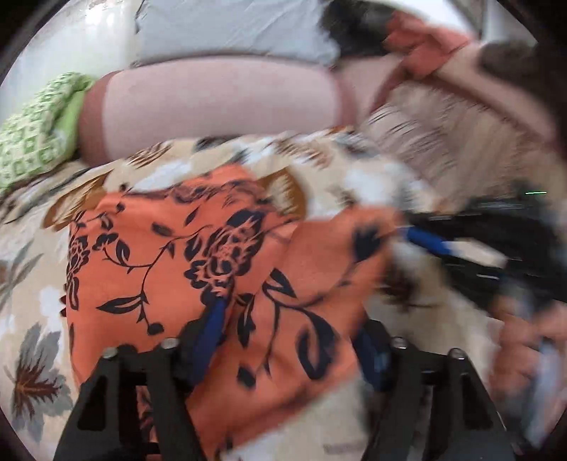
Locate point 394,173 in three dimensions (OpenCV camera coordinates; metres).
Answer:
(0.248, -0.154, 0.418)

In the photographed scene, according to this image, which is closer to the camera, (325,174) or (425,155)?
(325,174)

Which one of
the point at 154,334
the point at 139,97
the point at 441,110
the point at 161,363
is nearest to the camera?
the point at 161,363

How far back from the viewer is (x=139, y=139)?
1.170ft

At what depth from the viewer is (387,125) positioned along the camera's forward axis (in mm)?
527

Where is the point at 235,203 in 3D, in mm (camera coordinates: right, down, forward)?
(-44, -38, 200)

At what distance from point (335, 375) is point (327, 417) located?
0.075 metres

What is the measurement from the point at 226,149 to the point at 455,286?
0.405 meters

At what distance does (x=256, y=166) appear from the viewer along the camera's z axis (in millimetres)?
339

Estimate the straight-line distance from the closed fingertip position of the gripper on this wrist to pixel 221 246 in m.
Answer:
0.065

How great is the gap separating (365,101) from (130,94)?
0.666 meters

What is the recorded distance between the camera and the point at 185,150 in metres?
0.362

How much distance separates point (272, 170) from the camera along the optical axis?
33.8 cm

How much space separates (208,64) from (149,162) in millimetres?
289

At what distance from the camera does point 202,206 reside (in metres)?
0.197

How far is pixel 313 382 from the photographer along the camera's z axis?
8.8 cm

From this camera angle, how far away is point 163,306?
0.124 metres

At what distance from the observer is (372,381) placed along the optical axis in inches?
2.81

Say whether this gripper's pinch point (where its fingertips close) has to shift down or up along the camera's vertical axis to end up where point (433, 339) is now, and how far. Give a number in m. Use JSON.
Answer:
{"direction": "down", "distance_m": 0.063}

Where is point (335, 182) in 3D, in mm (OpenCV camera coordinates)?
(87, -99, 339)

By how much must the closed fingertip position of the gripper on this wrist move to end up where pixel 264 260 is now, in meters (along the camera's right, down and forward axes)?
(-0.013, -0.023, 0.028)

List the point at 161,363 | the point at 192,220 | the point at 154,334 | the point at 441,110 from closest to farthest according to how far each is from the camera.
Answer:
1. the point at 161,363
2. the point at 154,334
3. the point at 192,220
4. the point at 441,110

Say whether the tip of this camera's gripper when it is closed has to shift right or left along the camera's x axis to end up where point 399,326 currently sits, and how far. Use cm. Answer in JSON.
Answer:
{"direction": "right", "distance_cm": 11.4}

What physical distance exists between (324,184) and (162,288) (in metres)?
0.278

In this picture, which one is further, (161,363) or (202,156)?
(202,156)

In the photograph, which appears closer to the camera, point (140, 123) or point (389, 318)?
point (389, 318)

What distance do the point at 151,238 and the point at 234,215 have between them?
77 mm
